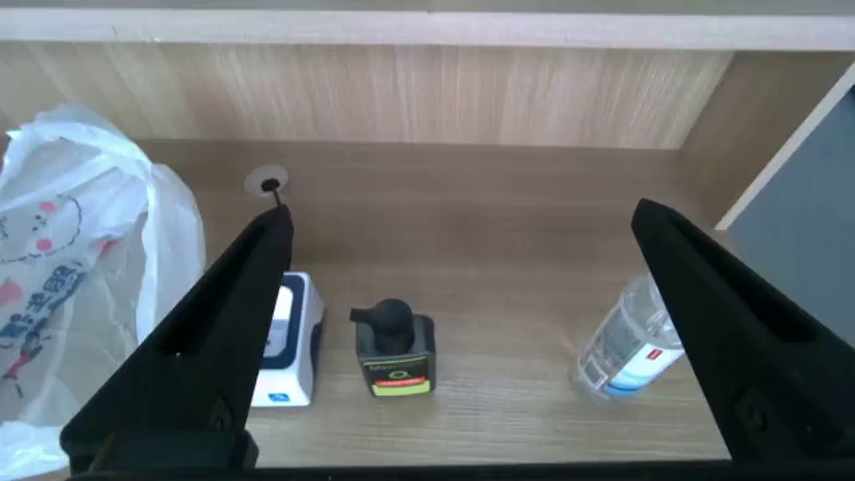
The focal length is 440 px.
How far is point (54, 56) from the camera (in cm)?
54.4
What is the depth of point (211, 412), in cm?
7.6
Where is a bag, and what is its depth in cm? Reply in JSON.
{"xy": [102, 241], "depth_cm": 52.1}
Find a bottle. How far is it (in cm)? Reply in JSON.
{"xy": [396, 346], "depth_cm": 34.2}
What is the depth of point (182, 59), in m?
0.524
